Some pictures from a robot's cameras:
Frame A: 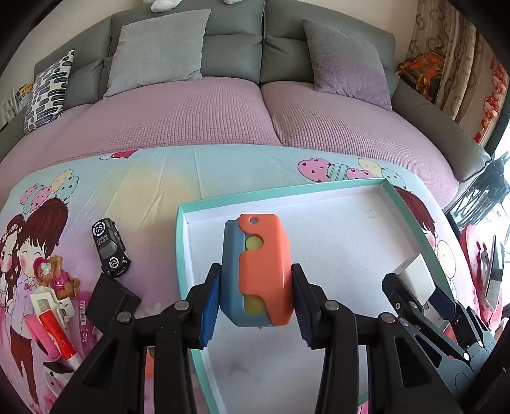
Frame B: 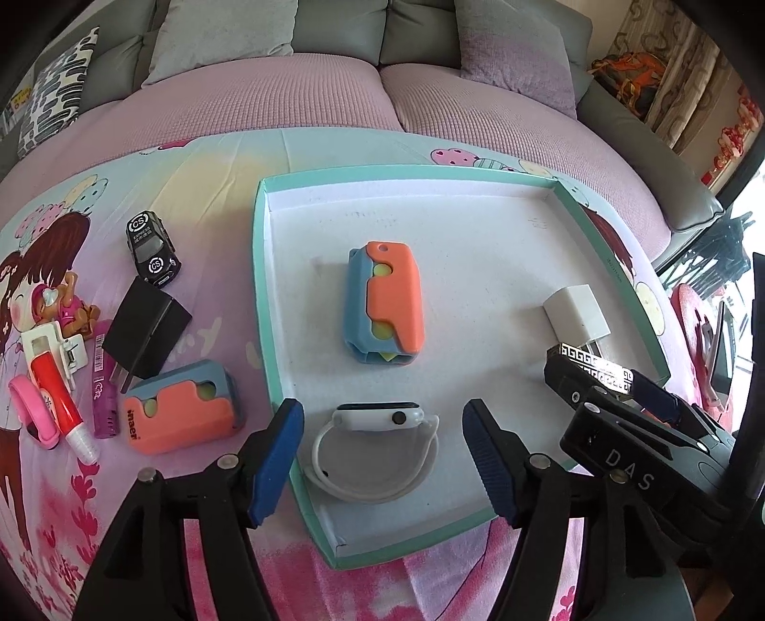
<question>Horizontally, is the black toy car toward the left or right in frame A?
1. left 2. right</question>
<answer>1.</answer>
